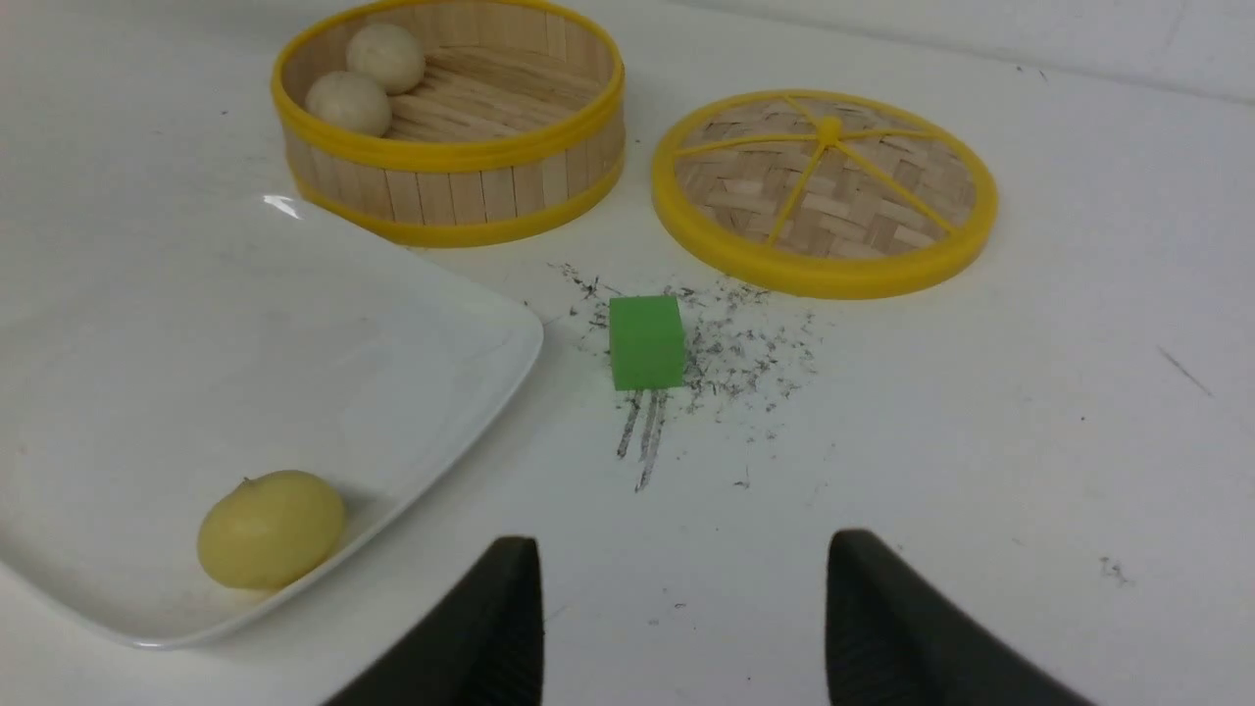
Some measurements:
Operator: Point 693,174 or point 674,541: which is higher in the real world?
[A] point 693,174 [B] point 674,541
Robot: [A] point 693,174
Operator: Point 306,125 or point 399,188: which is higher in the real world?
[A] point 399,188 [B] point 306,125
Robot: [B] point 306,125
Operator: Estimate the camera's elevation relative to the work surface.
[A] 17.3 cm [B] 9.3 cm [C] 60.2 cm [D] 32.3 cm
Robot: [D] 32.3 cm
